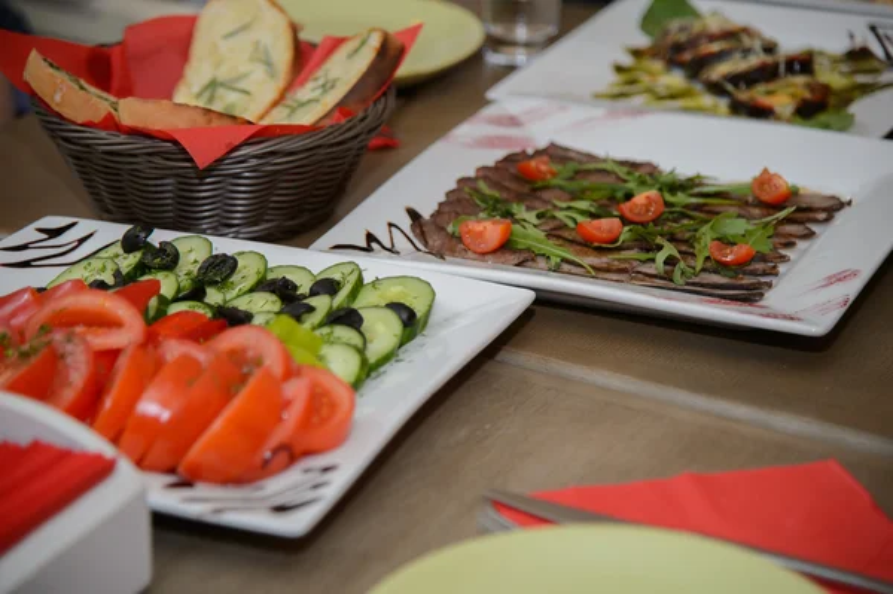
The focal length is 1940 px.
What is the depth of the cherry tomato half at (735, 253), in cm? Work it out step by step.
Opposite edges: (708, 248), (756, 254)
Physical size ≈ 2.8 cm
Apparent size = √((756 − 708)² + (254 − 248)²) = 48 px
Depth = focal length × physical size / apparent size = 1940 × 2.8 / 48 = 113.2 cm
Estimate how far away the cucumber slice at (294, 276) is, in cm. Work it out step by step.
Opposite edges: (268, 268), (310, 287)
Physical size ≈ 2.6 cm
Apparent size = √((310 − 268)² + (287 − 268)²) = 46 px
Depth = focal length × physical size / apparent size = 1940 × 2.6 / 46 = 109.7 cm
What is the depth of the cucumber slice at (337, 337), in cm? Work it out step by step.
Opposite edges: (314, 330), (365, 343)
Physical size ≈ 2.7 cm
Apparent size = √((365 − 314)² + (343 − 330)²) = 53 px
Depth = focal length × physical size / apparent size = 1940 × 2.7 / 53 = 98.8 cm
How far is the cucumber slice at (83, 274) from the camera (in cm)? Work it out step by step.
Opposite edges: (47, 284), (115, 283)
Physical size ≈ 3.8 cm
Apparent size = √((115 − 47)² + (284 − 283)²) = 68 px
Depth = focal length × physical size / apparent size = 1940 × 3.8 / 68 = 108.4 cm
